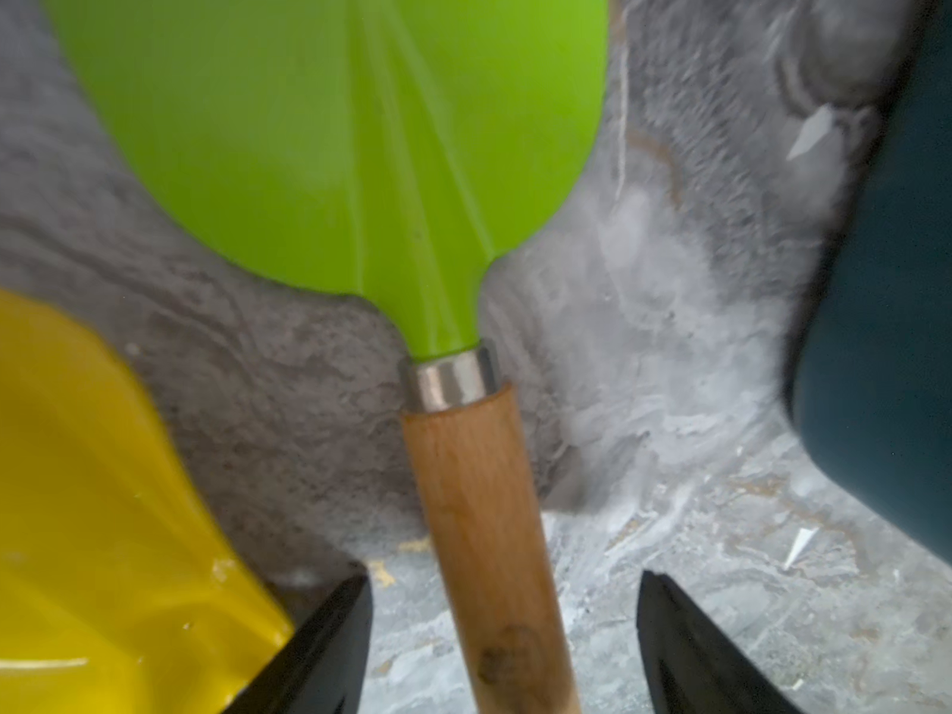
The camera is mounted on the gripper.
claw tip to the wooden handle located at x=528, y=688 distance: 22 mm.
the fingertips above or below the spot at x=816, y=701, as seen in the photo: Above.
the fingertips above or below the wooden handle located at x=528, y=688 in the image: Above.
